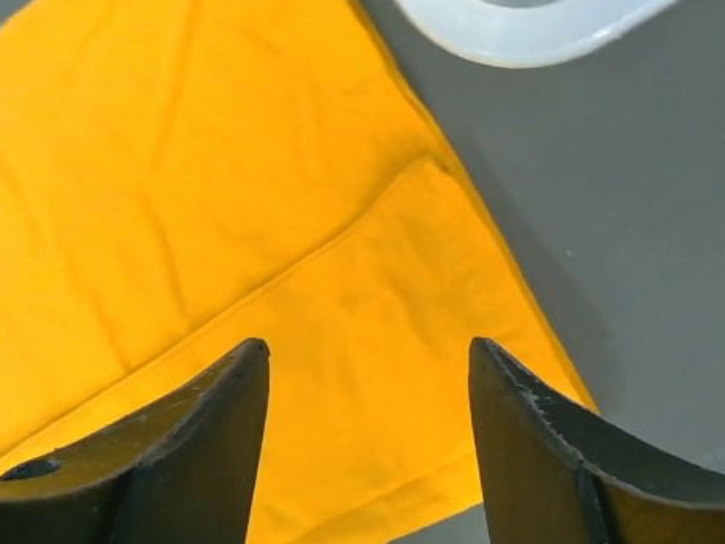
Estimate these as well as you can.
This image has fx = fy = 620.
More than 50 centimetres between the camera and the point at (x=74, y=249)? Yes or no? no
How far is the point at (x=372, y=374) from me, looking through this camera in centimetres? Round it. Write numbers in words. twenty-seven centimetres
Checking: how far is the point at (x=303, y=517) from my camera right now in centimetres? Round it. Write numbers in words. twenty-eight centimetres
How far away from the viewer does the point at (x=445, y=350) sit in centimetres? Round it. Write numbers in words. twenty-six centimetres
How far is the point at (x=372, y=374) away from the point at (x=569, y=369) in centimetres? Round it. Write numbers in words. eight centimetres
